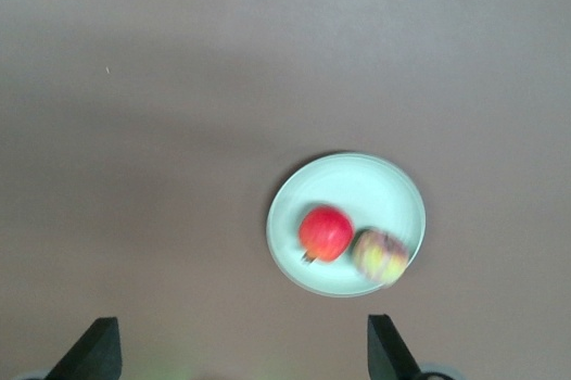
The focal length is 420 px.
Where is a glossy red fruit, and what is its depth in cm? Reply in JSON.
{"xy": [326, 232], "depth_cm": 56.4}
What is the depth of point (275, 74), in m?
0.575
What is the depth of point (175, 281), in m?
0.685
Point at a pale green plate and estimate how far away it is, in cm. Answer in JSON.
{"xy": [364, 185], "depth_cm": 61.4}
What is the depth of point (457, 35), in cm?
54.6
